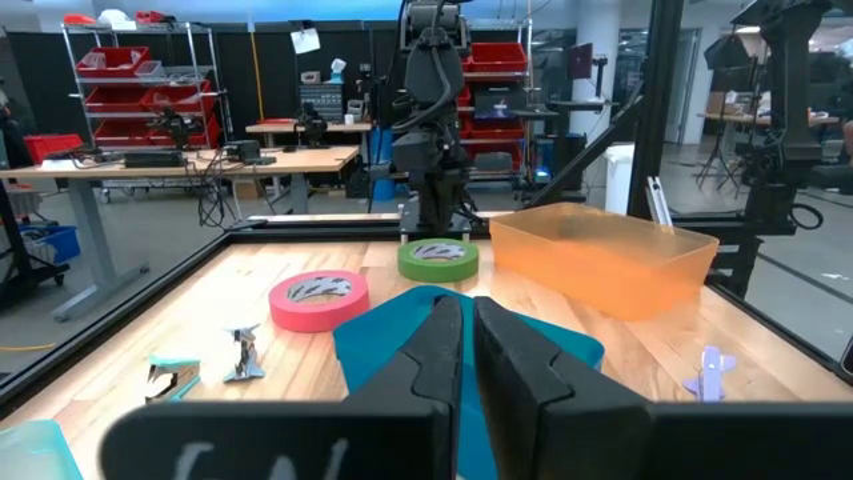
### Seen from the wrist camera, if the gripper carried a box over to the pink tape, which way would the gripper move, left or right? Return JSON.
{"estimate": "left"}

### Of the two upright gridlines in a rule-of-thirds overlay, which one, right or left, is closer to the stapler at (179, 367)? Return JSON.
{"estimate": "left"}

